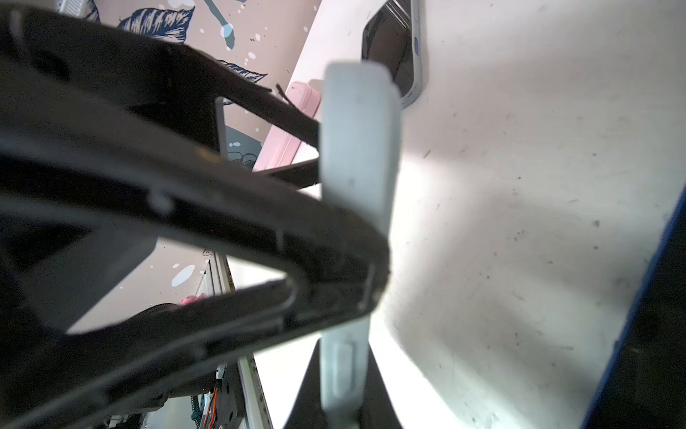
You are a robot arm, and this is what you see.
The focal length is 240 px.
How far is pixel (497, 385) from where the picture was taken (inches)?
4.8 inches
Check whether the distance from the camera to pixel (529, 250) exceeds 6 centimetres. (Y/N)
Y
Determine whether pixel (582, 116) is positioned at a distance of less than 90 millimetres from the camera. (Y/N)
N
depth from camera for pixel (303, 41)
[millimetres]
584 millimetres
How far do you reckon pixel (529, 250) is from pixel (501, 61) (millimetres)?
124 millimetres
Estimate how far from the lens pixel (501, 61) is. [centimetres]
16.7 centimetres
